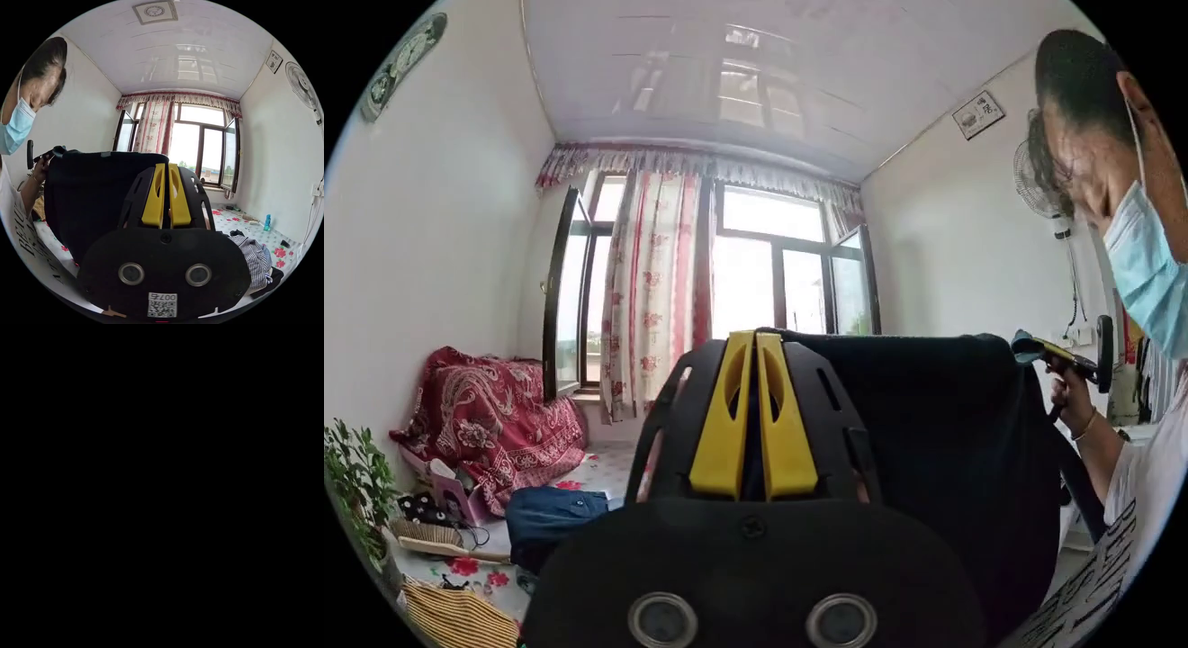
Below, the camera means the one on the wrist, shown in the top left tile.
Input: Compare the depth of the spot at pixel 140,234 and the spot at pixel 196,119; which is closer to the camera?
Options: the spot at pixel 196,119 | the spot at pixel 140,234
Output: the spot at pixel 140,234
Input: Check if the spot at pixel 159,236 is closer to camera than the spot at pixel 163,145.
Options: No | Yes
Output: Yes
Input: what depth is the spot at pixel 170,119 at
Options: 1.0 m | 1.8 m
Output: 1.8 m
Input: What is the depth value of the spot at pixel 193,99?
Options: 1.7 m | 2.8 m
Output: 1.7 m
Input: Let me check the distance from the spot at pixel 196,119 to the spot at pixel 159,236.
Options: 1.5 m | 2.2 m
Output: 2.2 m
